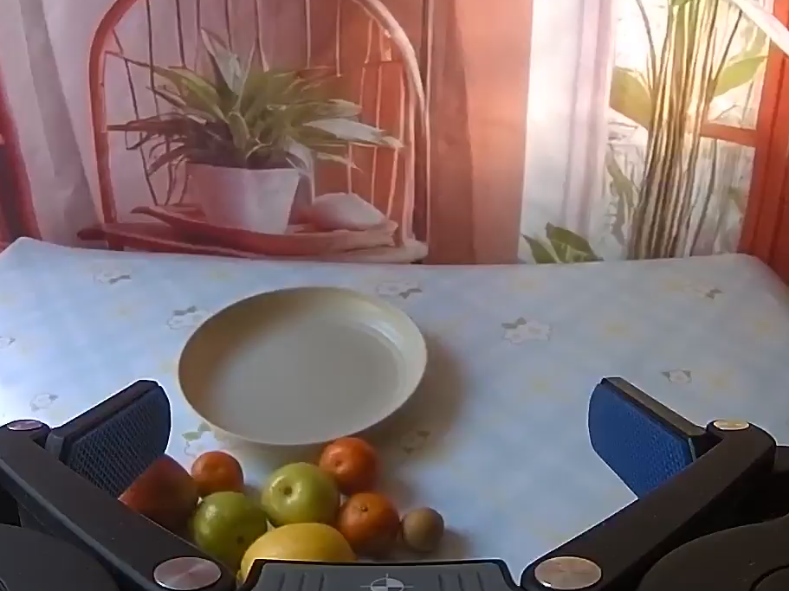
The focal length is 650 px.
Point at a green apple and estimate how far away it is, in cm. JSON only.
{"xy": [300, 492], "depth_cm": 35.7}
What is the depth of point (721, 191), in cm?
68.9
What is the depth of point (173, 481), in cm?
34.6
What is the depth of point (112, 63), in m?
0.69
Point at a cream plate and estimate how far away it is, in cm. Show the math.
Position in the image: (290, 363)
Opposite edges: (178, 366), (424, 366)
Apparent size = 424 - 178 = 246 px
Physical size ≈ 19.3 cm
Depth = focal length · physical size / apparent size = 650 · 19.3 / 246 = 51.0 cm
